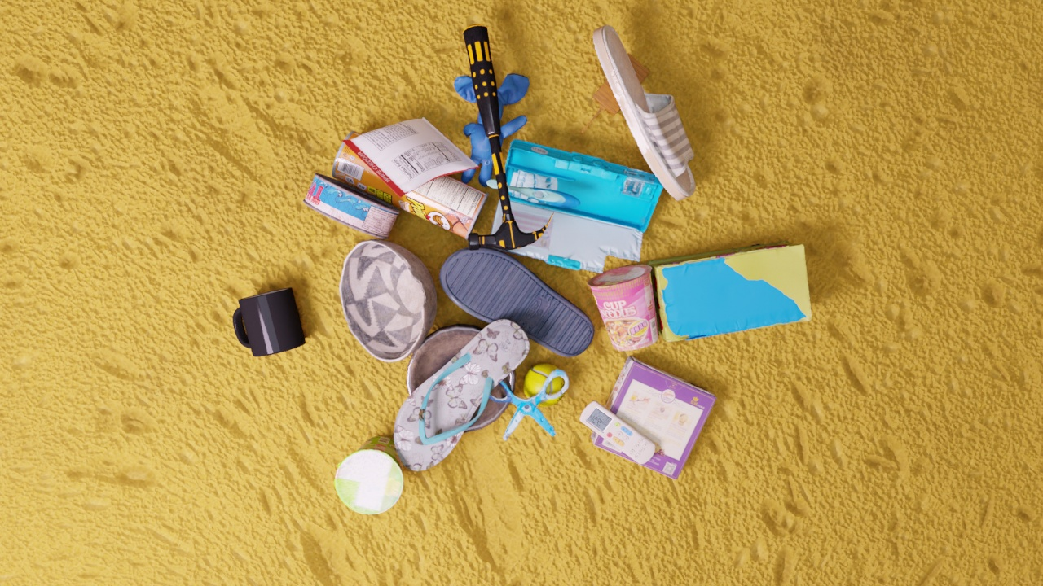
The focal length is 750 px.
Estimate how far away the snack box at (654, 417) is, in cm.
115.5
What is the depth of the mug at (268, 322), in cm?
112.0
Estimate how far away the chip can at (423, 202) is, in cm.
109.2
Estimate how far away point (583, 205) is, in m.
1.057
